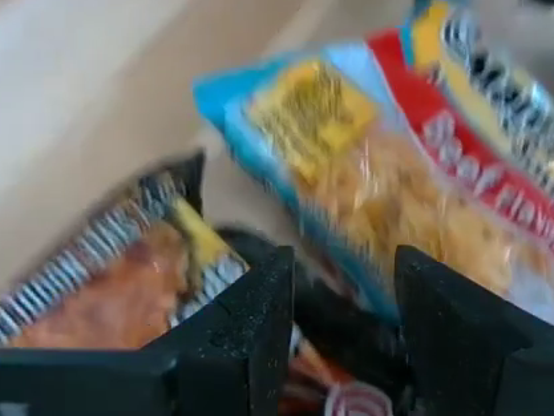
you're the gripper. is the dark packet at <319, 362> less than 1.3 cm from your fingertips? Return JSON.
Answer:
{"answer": false}
